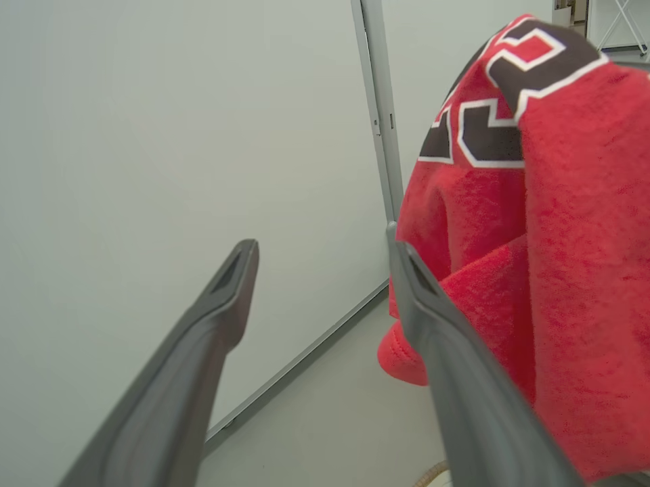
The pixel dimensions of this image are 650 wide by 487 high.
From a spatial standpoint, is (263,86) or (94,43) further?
(263,86)

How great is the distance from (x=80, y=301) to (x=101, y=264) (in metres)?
0.06

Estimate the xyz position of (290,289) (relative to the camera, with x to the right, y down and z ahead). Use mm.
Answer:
(-71, 95, 696)

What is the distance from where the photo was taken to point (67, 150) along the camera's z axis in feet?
1.25

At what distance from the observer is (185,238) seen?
0.52 metres

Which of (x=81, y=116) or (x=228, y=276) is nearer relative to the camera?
(x=228, y=276)

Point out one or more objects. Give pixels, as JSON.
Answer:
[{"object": "jersey", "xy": [592, 270]}]

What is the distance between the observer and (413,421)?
65.9 centimetres

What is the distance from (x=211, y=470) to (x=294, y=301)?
1.216 feet

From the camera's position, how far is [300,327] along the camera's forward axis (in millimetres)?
745

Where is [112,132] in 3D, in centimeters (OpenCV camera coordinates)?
(-27.6, -14.5, 40.9)

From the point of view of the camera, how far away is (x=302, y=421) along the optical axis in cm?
70.5

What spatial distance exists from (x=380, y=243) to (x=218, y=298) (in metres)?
0.79

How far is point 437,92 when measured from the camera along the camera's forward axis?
2.757 feet

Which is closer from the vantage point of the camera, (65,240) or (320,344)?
(65,240)

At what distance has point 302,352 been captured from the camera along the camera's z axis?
77.1cm

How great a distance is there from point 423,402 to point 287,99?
25.73 inches

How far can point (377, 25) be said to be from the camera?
652 mm
